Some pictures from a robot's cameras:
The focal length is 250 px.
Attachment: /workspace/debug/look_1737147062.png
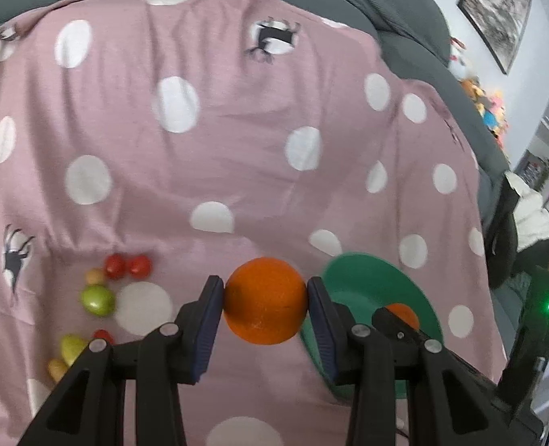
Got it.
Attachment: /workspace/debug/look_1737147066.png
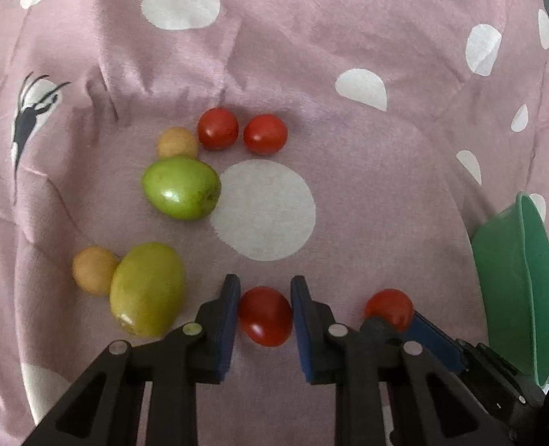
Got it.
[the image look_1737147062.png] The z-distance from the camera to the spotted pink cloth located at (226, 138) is 31 cm.
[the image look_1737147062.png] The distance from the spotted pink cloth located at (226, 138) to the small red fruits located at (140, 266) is 20 cm.
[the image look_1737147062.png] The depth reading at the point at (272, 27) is 28 cm.
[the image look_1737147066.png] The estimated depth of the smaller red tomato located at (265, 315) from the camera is 11 cm.
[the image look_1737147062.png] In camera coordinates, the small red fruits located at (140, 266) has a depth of 26 cm.
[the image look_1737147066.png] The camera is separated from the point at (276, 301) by 11 cm.
